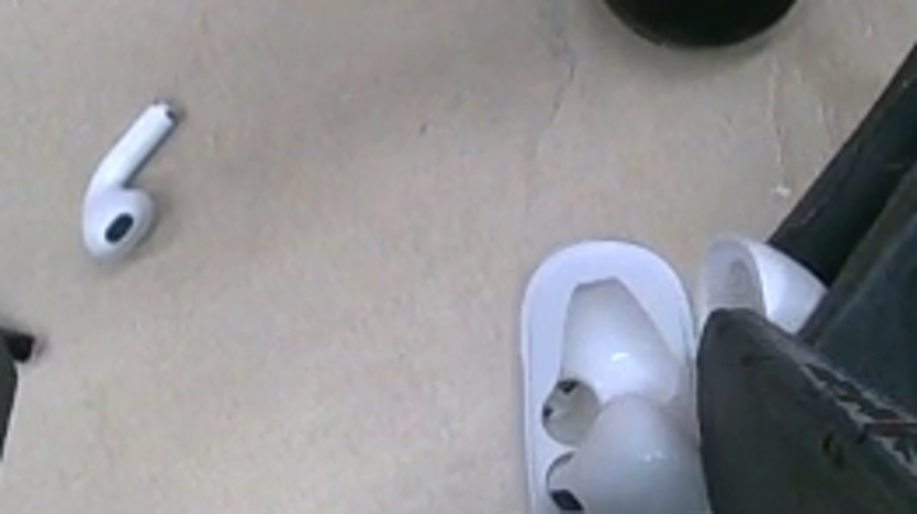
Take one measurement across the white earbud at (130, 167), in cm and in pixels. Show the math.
True size ~ 3.0 cm
Edges: (109, 256), (144, 110)
Size in the image = sqrt((144 - 109)**2 + (256 - 110)**2) = 150 px
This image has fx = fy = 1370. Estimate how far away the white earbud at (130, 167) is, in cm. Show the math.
Distance from the camera = focal length * true size / size in the image = 1370 * 3.0 / 150 = 27.4 cm
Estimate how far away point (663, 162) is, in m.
0.296
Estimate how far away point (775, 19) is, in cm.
28.3
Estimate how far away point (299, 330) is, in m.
0.283
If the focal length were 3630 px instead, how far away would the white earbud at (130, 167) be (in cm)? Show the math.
Distance from the camera = focal length * true size / size in the image = 3630 * 3.0 / 150 = 72.6 cm
